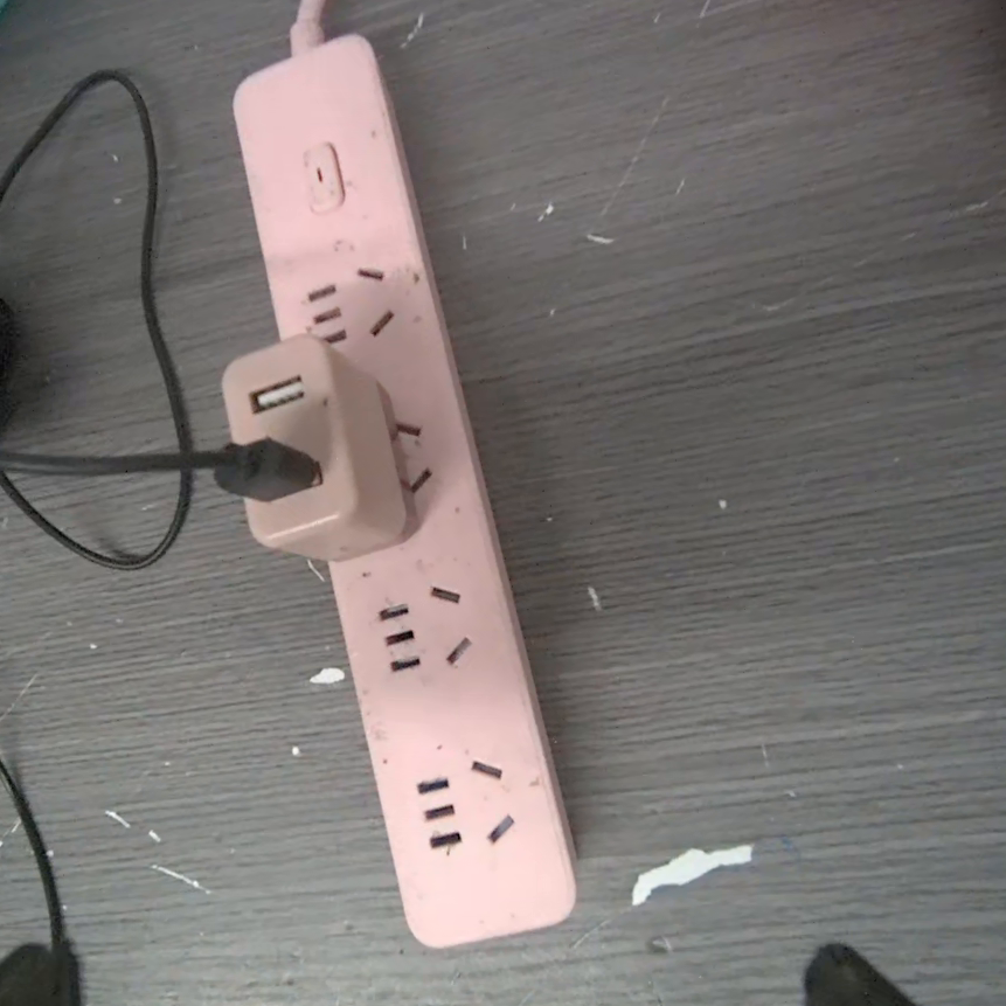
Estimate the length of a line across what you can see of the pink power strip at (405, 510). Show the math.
Actual size ≈ 22.9 cm
Edges: (303, 55), (501, 935)
Size in the image = sqrt((501 - 303)^2 + (935 - 55)^2) = 902 px
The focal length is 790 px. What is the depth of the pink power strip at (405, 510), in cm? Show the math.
Depth = focal length * actual size / size in the image = 790 * 22.9 / 902 = 20.1 cm
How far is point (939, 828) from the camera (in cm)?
19.9
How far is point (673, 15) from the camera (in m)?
0.232
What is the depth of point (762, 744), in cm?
20.9
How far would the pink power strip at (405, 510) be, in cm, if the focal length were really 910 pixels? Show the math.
Depth = focal length * actual size / size in the image = 910 * 22.9 / 902 = 23.1 cm
